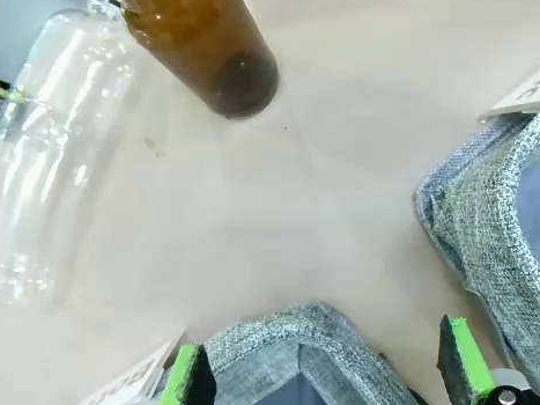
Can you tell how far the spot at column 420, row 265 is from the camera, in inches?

9.2 in

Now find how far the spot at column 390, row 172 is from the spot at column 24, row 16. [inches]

80.3 in

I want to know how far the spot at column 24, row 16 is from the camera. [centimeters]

161.3 cm

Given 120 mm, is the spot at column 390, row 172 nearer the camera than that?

No

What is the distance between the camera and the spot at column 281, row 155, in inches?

10.4 in

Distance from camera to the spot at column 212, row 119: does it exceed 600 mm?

No

